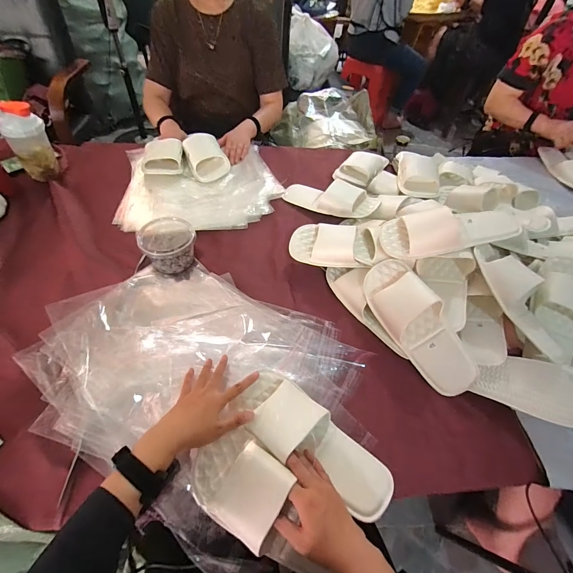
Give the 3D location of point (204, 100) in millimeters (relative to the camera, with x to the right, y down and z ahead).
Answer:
(-278, -632, 1039)

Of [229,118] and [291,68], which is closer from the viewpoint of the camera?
[229,118]

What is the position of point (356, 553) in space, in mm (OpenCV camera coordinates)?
(79, 301, 344)

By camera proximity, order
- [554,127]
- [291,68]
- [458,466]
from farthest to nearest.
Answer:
[291,68], [554,127], [458,466]

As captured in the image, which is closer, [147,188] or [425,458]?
[425,458]

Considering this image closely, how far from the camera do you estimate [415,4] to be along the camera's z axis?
1.93m

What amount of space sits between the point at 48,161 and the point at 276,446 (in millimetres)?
923

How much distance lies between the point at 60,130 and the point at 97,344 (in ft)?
3.86

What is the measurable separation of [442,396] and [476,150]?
1.08 meters

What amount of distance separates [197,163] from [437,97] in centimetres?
196.0

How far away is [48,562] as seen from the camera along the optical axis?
0.30 meters

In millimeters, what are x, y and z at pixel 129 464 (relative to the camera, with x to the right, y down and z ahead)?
(-192, 217, 375)

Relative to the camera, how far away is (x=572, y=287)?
1.813ft

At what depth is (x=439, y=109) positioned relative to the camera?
2.06 meters

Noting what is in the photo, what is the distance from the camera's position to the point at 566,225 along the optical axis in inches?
28.60

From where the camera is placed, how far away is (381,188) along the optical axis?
820mm

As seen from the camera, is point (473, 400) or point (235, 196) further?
point (235, 196)

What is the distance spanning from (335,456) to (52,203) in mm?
864

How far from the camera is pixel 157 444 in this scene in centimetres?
38.8

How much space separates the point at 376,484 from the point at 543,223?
67.1 centimetres

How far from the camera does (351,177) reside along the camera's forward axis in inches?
33.99

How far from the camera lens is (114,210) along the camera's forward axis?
764 millimetres

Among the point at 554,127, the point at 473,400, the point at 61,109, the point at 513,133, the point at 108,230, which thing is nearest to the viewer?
the point at 473,400
